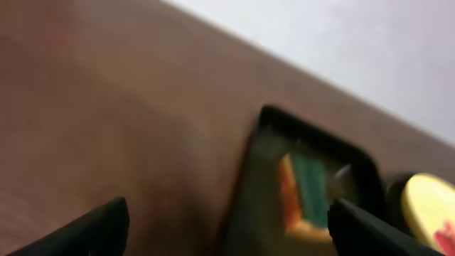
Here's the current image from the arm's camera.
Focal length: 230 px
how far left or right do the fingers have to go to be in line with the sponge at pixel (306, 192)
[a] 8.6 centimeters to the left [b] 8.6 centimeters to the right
[b]
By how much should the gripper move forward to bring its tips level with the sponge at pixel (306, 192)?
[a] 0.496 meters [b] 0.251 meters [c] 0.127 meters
[c]
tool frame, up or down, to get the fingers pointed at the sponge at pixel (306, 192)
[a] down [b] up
[a]
